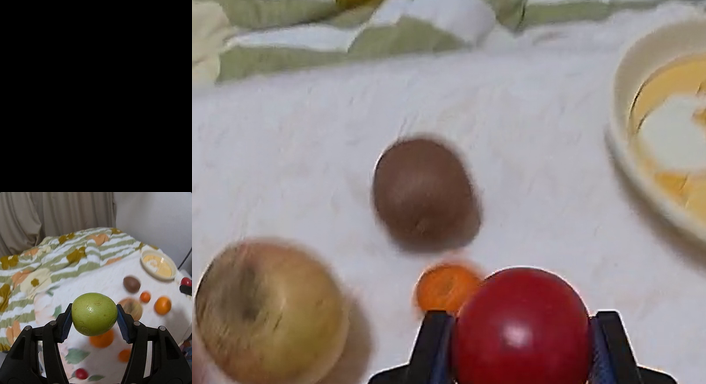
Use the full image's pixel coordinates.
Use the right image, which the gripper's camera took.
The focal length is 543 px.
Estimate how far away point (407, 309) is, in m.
0.265
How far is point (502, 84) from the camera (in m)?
0.355
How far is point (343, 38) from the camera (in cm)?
66.0
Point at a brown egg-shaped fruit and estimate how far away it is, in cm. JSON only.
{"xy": [422, 192], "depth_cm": 26.2}
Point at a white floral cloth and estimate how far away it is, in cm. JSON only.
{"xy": [306, 140], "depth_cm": 32.9}
